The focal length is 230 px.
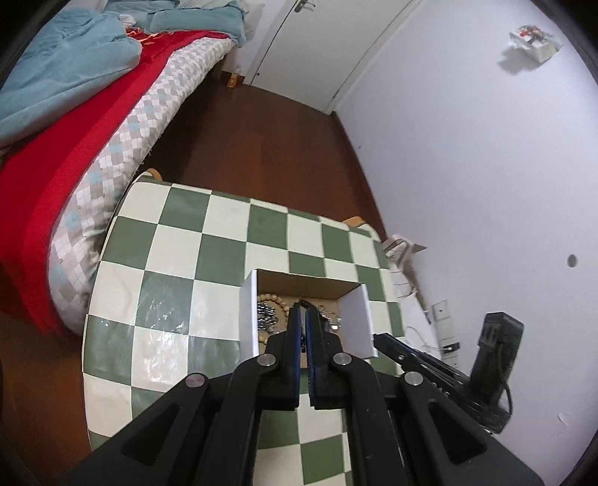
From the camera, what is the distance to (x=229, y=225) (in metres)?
0.37

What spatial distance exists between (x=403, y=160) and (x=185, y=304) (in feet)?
4.46

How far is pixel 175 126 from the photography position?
3.317ft

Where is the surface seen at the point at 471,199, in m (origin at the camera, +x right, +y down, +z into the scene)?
(0.766, -0.243, 0.797)

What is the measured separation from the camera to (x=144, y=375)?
0.20 metres

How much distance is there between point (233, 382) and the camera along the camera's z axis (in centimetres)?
6.2

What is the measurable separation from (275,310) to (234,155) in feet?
3.43

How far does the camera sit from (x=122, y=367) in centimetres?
19.2

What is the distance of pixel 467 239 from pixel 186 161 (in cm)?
134.3

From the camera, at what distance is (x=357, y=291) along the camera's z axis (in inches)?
14.00

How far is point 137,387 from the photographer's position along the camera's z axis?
0.626ft

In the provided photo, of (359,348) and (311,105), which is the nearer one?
(359,348)

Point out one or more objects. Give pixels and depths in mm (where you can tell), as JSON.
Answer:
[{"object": "white door", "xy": [318, 45]}, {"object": "black charger", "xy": [497, 348]}, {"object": "box", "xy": [307, 281], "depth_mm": 320}, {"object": "beads", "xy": [271, 299], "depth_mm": 336}, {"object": "bed", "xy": [75, 131]}]

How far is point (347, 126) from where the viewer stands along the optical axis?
1808 millimetres

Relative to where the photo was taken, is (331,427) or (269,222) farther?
(269,222)

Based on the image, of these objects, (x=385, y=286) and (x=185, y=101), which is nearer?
(x=385, y=286)

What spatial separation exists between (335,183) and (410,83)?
94.6cm

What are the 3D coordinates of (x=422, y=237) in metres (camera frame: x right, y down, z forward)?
(0.613, -0.083, 1.035)
